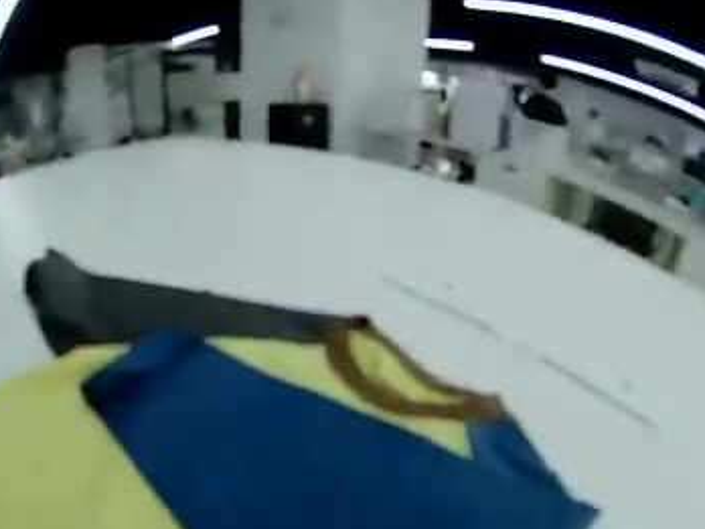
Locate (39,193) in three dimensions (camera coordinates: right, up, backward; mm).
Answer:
(-714, 222, -811)

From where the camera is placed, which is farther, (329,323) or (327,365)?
(329,323)

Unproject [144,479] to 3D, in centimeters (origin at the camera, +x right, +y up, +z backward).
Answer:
(-10.3, -10.3, -17.3)

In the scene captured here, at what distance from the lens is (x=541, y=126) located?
79.30 inches

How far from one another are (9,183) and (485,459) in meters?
1.451

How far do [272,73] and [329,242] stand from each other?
9.590ft

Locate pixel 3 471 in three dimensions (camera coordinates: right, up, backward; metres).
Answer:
(-0.195, -0.103, -0.158)

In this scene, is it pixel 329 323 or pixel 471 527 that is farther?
pixel 329 323

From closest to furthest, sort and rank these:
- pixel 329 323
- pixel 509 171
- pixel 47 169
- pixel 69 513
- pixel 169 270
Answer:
pixel 69 513, pixel 329 323, pixel 169 270, pixel 47 169, pixel 509 171

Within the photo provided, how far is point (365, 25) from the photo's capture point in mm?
2716

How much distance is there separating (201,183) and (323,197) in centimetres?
24.9

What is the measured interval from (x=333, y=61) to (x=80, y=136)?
3713 millimetres

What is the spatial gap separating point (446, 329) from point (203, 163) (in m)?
0.835

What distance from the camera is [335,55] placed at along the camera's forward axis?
2.673m

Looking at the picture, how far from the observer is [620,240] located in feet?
8.232

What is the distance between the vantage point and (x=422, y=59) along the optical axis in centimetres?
314.4

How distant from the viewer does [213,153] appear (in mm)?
1150

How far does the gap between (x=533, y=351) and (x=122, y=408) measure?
1.058 ft

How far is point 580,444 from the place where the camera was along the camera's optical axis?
0.801 ft

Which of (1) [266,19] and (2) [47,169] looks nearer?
(2) [47,169]

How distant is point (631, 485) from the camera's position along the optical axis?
0.212 metres

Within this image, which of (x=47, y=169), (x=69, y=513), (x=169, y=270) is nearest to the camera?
(x=69, y=513)

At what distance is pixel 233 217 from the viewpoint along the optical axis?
58.4 centimetres
